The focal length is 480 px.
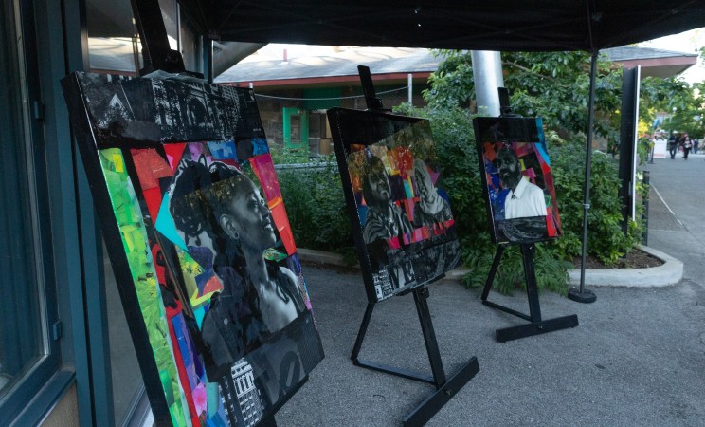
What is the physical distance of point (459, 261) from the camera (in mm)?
3439

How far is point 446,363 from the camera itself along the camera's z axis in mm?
3498

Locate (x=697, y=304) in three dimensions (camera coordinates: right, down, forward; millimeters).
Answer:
(3429, 898, 4758)

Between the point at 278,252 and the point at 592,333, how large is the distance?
3.29 m

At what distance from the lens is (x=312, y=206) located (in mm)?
6344

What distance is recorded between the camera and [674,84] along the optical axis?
22.4ft

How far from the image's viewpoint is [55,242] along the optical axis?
1849 mm

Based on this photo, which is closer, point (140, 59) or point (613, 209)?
point (140, 59)

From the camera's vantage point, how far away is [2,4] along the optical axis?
1.58 meters

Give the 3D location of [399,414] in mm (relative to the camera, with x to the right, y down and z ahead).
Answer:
(281, 1201, 2873)

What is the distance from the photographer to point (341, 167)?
271cm

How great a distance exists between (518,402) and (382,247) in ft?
4.35

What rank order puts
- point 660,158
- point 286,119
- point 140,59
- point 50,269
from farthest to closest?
1. point 660,158
2. point 286,119
3. point 140,59
4. point 50,269

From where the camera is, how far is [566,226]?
18.3 feet

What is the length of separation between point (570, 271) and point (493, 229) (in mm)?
2084

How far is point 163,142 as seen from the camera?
4.73 feet

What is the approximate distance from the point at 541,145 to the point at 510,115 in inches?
17.0

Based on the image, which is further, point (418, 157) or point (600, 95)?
point (600, 95)

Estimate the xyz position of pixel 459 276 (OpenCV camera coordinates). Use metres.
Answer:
(1.21, 0.71, 5.42)

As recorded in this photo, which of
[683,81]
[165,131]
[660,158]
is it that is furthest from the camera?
[660,158]

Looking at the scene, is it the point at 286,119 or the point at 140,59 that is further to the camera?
the point at 286,119

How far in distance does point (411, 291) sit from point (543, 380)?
3.88 ft

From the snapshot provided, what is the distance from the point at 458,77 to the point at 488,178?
14.8 ft
